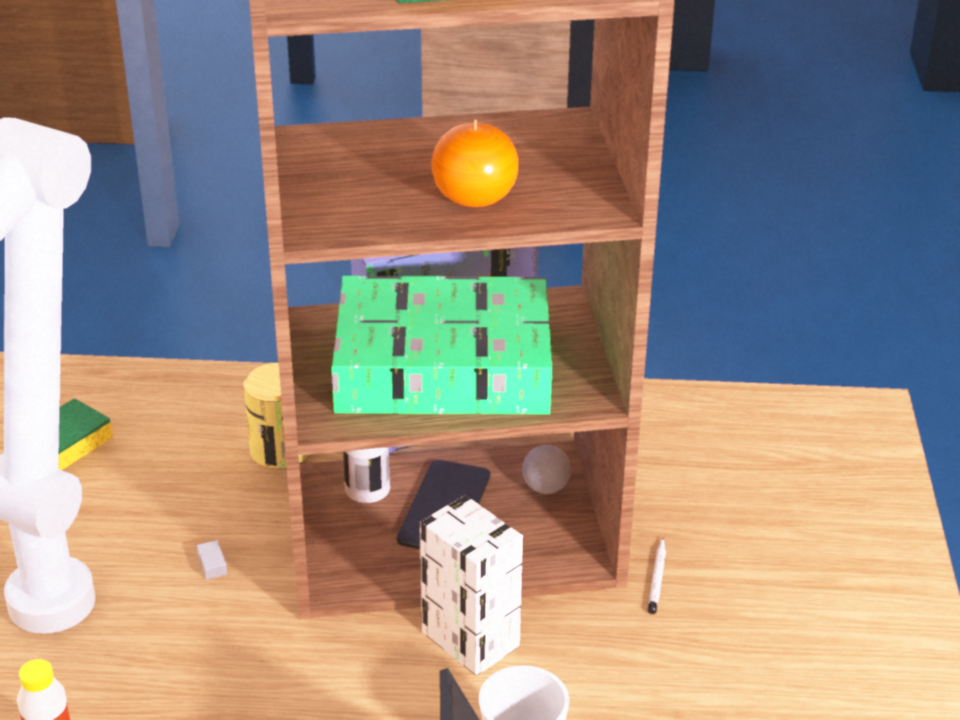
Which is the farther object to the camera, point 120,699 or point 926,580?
point 926,580

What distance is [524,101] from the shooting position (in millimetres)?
3563

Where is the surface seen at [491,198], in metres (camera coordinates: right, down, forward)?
(0.011, -0.152, 1.552)

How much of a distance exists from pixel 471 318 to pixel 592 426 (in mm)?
171

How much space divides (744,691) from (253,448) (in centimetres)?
65.6

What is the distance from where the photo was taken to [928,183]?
4.016 metres

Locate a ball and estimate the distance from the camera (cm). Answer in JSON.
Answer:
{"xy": [546, 469], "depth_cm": 189.6}

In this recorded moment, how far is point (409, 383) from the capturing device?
65.47 inches

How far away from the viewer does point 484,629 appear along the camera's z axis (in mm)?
1686

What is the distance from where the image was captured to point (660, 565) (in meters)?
1.839

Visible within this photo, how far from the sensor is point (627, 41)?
1.553 metres

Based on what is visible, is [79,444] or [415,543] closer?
[415,543]

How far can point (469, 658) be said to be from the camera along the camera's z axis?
5.610ft

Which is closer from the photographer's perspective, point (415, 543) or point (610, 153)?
point (610, 153)

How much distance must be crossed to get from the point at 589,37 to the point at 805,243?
812 mm

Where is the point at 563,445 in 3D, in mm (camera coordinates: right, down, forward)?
(101, 104, 2006)

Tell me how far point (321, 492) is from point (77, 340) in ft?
5.476

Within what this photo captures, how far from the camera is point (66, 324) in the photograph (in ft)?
11.487
